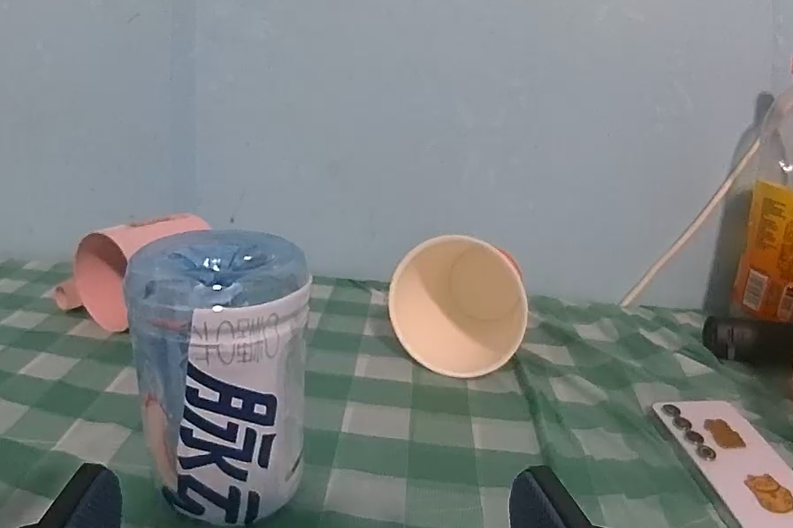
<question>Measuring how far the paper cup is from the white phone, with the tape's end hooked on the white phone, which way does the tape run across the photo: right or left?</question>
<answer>left</answer>
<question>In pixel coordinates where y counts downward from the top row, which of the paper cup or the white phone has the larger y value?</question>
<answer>the white phone</answer>
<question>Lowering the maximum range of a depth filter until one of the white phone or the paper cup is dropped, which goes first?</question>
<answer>the paper cup</answer>
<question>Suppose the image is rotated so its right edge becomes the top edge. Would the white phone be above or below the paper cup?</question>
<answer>above</answer>
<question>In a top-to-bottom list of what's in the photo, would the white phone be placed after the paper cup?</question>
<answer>yes</answer>
